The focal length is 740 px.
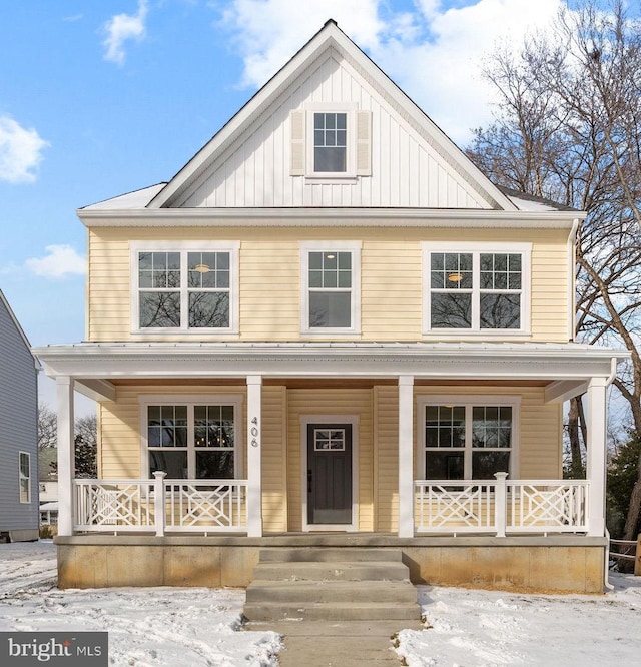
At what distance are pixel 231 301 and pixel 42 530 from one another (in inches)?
883

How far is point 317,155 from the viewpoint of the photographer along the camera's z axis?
13.7 m

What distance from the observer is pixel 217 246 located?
13.5m

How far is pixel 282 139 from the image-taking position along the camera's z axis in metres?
13.7

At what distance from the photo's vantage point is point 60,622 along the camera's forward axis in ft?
27.6

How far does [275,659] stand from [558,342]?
8.18m

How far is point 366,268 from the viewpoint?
44.4 feet

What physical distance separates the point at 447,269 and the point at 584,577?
566 cm

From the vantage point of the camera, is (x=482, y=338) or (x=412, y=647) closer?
(x=412, y=647)

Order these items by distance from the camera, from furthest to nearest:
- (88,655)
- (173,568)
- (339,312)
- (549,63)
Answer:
(549,63)
(339,312)
(173,568)
(88,655)

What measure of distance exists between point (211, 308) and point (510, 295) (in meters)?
5.46

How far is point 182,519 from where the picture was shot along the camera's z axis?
12242mm

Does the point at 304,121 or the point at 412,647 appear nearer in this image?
the point at 412,647

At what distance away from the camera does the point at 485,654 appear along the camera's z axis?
299 inches

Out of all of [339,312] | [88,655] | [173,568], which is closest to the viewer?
[88,655]

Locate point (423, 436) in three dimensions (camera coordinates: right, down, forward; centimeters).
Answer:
(186, 186, 1341)

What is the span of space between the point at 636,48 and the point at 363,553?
15.4m

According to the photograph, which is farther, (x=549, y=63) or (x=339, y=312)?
(x=549, y=63)

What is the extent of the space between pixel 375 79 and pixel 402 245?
10.1ft

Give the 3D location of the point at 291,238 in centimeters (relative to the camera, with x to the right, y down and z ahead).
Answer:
(-52, -173, 1355)

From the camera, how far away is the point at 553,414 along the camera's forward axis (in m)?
13.6

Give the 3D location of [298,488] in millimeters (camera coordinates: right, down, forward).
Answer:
(-393, 2821, 13492)

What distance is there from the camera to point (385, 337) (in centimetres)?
1340
